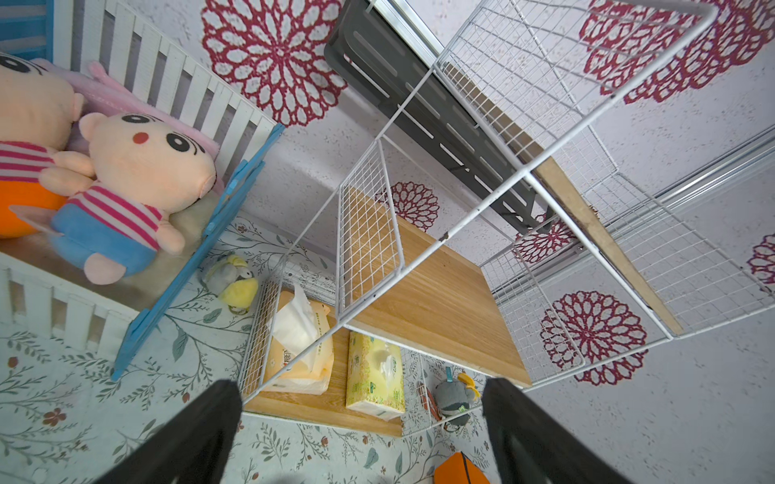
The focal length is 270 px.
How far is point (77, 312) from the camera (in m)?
0.250
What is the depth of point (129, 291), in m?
0.302
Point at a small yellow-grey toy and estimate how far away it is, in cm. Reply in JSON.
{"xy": [230, 281], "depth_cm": 39.0}
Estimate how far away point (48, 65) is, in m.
0.344
